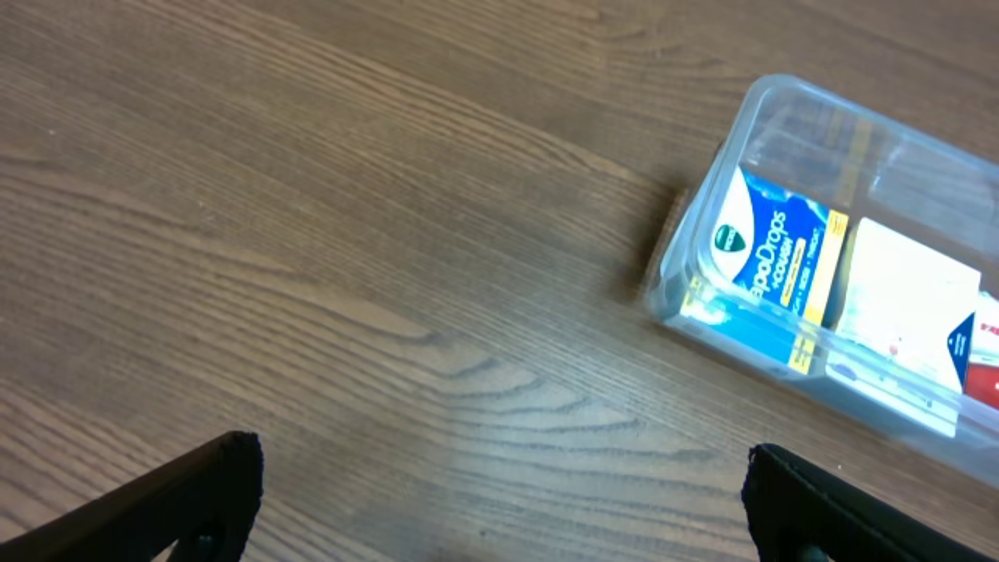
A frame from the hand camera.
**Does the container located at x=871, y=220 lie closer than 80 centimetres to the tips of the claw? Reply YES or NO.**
YES

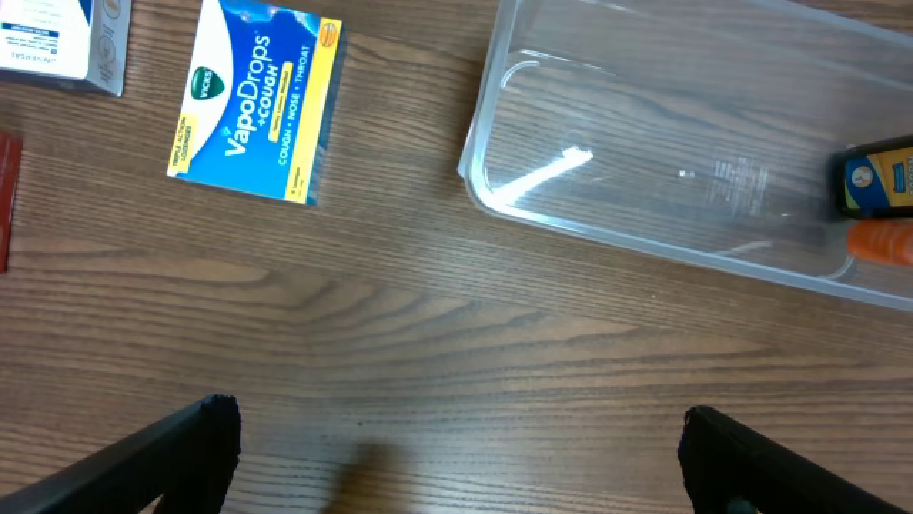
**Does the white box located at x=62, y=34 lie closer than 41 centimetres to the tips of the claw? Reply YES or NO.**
YES

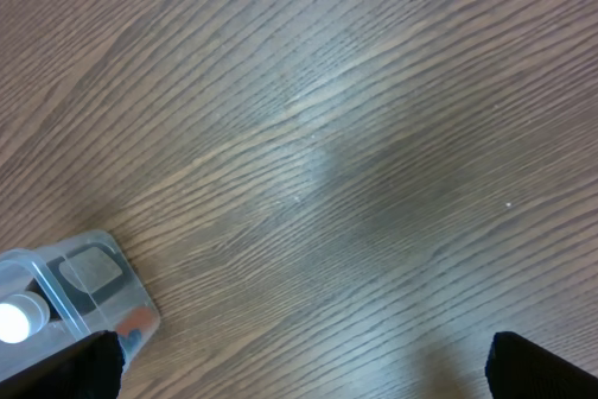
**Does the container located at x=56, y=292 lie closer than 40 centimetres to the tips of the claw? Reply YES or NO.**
YES

